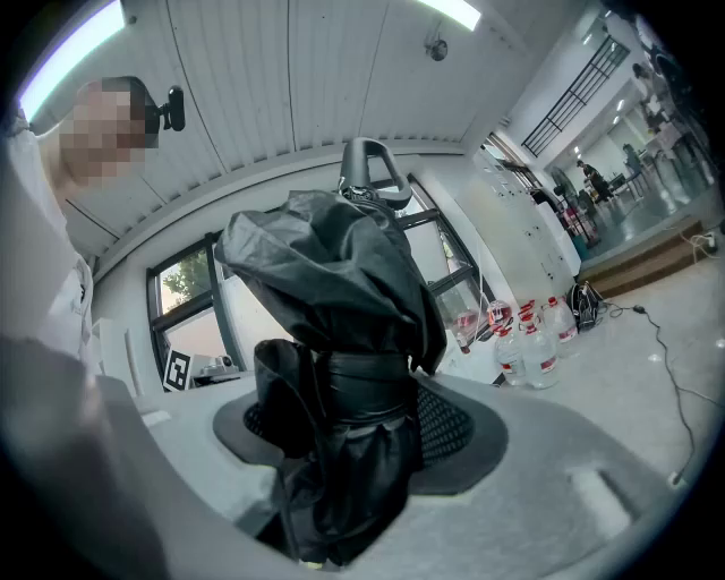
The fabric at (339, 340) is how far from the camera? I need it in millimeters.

85 mm

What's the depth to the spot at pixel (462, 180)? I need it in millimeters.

1858 mm

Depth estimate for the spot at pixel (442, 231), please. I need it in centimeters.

198.5 cm

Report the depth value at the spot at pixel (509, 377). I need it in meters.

1.073 m

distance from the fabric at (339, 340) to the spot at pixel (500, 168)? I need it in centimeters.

418.0 cm

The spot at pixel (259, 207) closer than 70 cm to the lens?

nope

